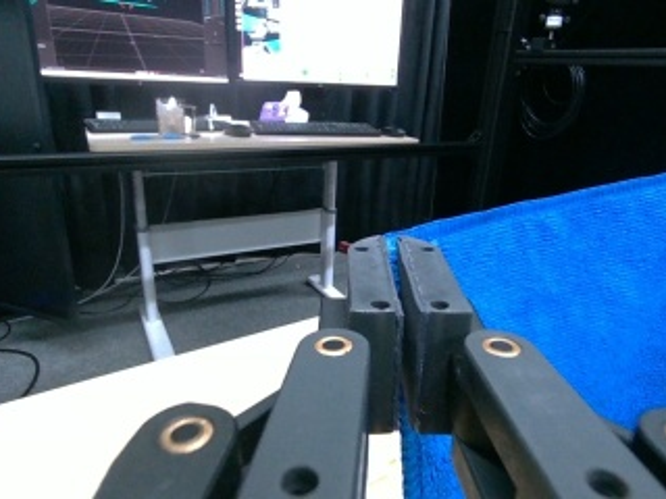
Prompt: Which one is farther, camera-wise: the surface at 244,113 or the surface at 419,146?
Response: the surface at 244,113

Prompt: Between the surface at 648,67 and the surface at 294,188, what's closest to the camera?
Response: the surface at 648,67

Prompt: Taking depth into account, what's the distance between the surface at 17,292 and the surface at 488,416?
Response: roughly 1.82 m

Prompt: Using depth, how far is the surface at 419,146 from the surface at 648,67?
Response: roughly 0.60 m

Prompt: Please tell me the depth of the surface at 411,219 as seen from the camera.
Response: roughly 2.76 m

